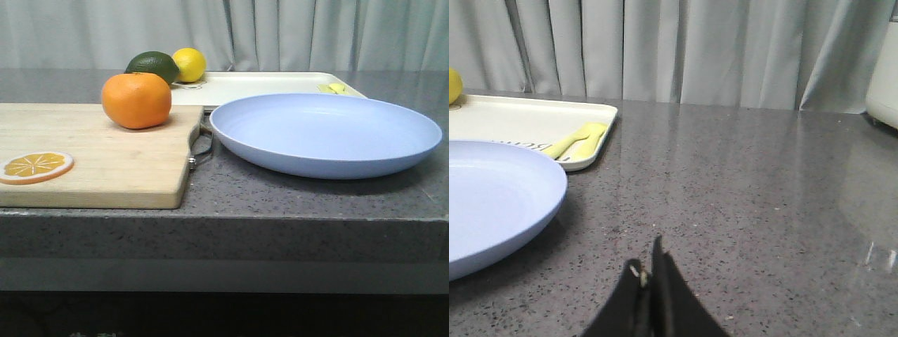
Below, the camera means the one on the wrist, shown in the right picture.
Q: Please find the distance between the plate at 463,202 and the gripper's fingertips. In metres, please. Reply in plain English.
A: The separation between the fingertips and the plate at 463,202 measures 0.276 metres.
